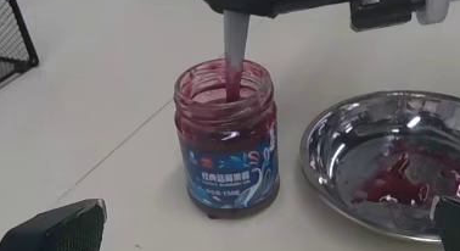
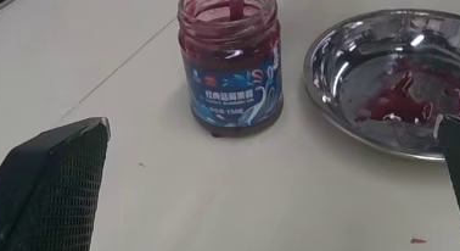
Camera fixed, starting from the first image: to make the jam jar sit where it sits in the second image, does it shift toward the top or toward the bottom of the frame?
Toward the top
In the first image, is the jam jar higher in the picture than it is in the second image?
No
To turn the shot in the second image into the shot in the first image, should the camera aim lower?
No
